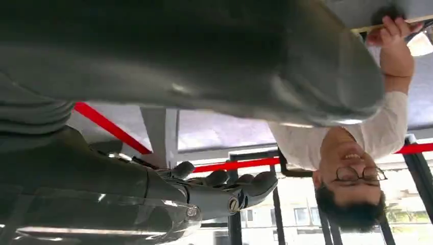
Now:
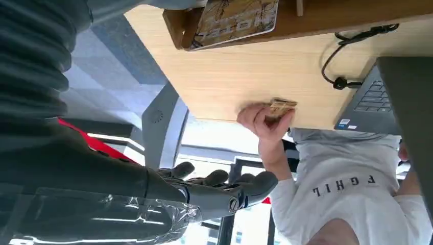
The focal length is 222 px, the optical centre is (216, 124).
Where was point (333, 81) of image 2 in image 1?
out of view
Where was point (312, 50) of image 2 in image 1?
out of view
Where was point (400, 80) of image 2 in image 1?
out of view
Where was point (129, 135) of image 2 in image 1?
[122, 149]
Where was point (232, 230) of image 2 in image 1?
[240, 224]
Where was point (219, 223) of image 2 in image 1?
[226, 220]
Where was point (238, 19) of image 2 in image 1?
out of view
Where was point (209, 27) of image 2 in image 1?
out of view
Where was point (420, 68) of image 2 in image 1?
out of view
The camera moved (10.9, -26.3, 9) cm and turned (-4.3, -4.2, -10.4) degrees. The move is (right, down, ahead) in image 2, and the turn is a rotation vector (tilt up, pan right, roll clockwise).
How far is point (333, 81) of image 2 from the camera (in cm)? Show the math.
In image 1: out of view, so can't triangulate
Depth by eye ≈ 38.6 cm
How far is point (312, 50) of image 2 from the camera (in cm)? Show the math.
In image 1: out of view, so can't triangulate
Depth by eye ≈ 33.8 cm
